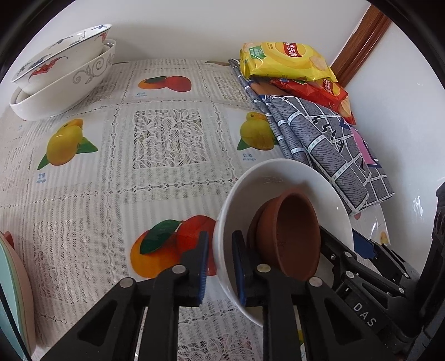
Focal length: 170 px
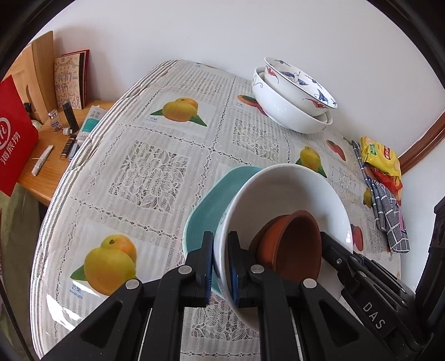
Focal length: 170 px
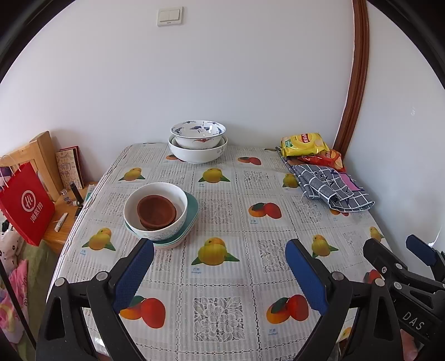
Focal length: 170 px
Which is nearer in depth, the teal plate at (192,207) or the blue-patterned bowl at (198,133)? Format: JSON {"result": "teal plate"}
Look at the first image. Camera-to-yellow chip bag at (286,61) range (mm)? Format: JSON {"result_mm": 218}
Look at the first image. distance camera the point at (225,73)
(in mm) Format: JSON {"result_mm": 274}
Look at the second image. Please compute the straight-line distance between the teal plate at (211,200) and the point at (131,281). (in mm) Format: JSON {"result_mm": 102}
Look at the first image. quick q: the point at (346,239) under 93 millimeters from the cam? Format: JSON {"result": false}
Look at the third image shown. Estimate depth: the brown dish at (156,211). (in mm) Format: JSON {"result_mm": 304}
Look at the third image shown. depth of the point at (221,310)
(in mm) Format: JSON {"result_mm": 228}
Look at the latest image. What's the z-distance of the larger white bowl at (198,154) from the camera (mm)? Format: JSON {"result_mm": 485}
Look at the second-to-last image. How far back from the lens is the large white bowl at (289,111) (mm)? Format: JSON {"result_mm": 249}
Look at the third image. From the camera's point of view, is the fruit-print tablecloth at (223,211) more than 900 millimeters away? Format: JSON {"result": false}
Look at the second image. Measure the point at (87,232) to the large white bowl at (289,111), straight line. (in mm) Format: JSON {"result_mm": 332}
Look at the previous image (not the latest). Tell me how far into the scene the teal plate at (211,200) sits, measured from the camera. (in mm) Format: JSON {"result_mm": 154}
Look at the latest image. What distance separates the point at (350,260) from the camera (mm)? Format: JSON {"result_mm": 295}
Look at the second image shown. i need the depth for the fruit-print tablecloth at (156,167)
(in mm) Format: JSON {"result_mm": 191}
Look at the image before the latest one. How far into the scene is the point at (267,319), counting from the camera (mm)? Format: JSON {"result_mm": 47}
